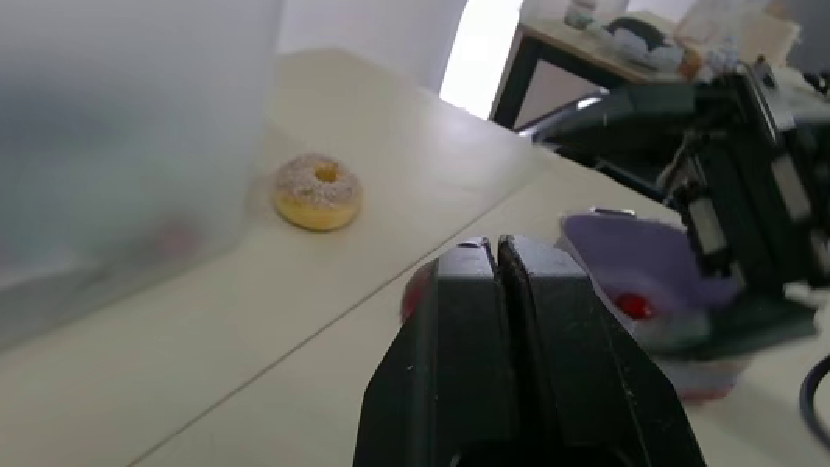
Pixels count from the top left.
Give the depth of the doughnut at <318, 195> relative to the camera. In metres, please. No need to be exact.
0.49
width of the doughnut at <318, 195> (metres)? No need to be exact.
0.07
